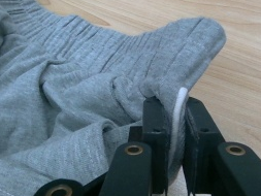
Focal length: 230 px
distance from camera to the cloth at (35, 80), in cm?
18.5
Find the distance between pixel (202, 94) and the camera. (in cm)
18.5
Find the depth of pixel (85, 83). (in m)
0.177
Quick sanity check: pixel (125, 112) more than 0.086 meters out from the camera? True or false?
True.
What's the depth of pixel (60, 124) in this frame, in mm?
170
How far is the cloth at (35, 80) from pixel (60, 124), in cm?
4.4
